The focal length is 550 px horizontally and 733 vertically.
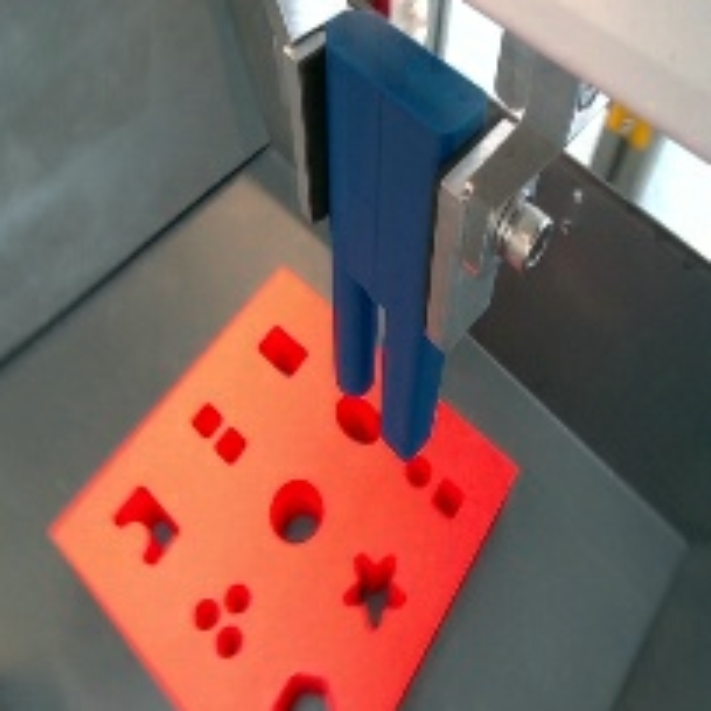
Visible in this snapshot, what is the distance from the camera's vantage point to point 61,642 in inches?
15.14

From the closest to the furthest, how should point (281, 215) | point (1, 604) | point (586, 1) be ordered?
1. point (586, 1)
2. point (1, 604)
3. point (281, 215)

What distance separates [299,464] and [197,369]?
10.1 centimetres

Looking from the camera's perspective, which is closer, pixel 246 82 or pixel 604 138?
pixel 604 138

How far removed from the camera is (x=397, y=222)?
0.126 metres

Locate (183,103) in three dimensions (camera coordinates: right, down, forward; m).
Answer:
(-0.174, -0.193, 0.556)

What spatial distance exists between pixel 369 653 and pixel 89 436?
271 mm

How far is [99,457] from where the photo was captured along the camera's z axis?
44.5 cm

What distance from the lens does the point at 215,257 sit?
53.5 cm

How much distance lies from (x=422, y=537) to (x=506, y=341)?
171mm

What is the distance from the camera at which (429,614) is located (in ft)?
1.137

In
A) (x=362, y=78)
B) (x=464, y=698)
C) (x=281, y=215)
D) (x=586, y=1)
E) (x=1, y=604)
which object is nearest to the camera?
(x=586, y=1)

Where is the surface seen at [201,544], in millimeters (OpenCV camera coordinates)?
(-102, 94, 365)

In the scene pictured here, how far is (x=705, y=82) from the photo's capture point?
61 millimetres

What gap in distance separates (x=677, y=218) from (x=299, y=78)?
408mm

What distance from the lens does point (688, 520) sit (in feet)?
1.348

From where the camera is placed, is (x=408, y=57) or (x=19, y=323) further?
(x=19, y=323)

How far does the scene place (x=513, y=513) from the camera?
428 mm

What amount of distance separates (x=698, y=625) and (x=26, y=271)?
576mm

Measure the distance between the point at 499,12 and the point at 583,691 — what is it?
1.274ft

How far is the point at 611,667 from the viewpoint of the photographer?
0.380 m

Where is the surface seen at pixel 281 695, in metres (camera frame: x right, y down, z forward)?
(-0.044, 0.154, 0.330)

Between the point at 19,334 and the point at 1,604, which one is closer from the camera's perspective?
the point at 1,604
